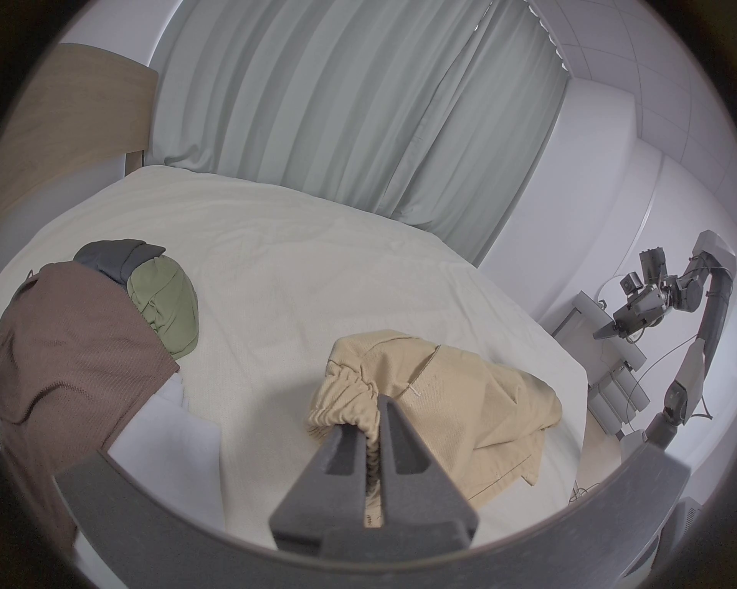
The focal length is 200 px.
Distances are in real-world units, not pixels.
Can you estimate how far the point at (276,376) is from the point at (518,338)?
=> 679 mm
What's the distance to the point at (524,275) from the camera position?
=> 1603 mm
I need to know which of the point at (472,206) and the point at (276,376) is farther from the camera.
=> The point at (472,206)
